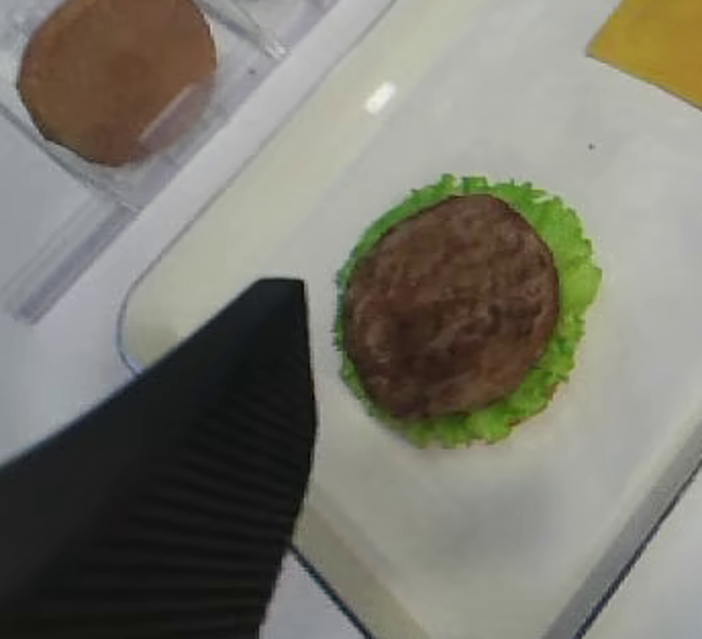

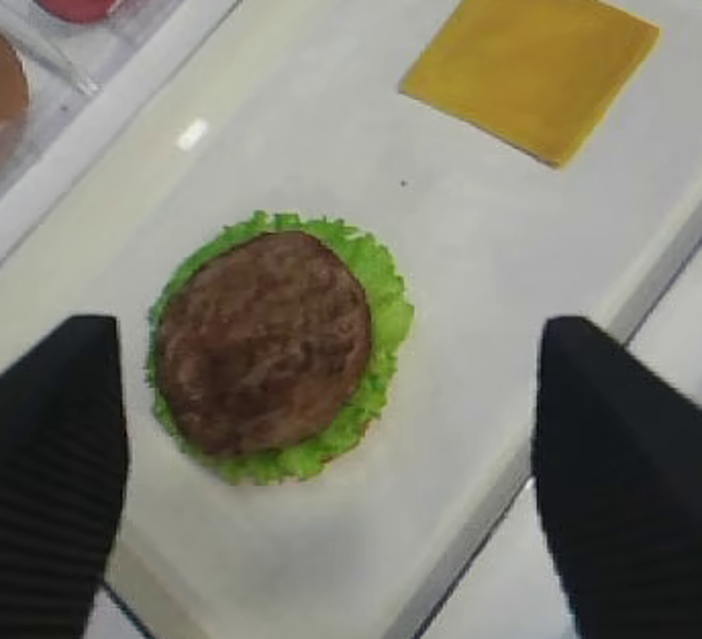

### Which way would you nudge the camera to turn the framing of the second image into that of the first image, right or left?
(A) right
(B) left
(B) left

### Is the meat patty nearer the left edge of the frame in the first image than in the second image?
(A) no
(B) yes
(A) no

